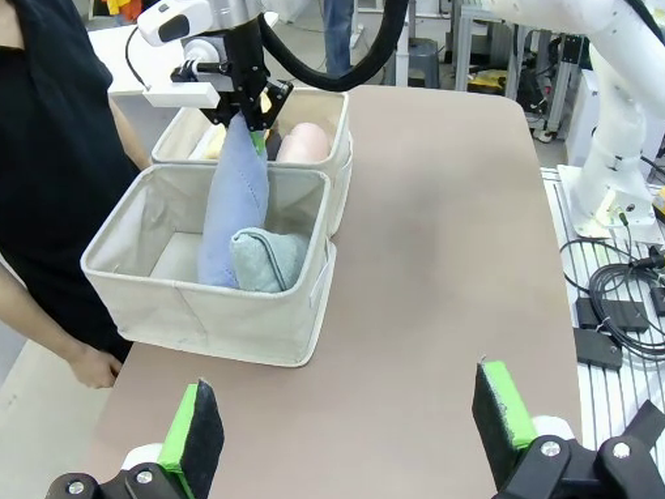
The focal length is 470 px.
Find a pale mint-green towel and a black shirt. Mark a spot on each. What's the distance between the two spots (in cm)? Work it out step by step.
Pale mint-green towel: pixel (267, 257), depth ~ 49.2 cm
Black shirt: pixel (3, 146), depth ~ 54.4 cm
Gap in the image plane ~ 39.4 cm
Depth gap = 54.4 - 49.2 = 5.2 cm
Straight-line distance = sqrt(gap in the image plane**2 + depth gap**2) = sqrt(39.4**2 + 5.2**2) = 39.7 cm
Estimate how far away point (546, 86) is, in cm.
221.6
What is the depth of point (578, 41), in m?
1.888
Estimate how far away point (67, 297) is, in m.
0.744
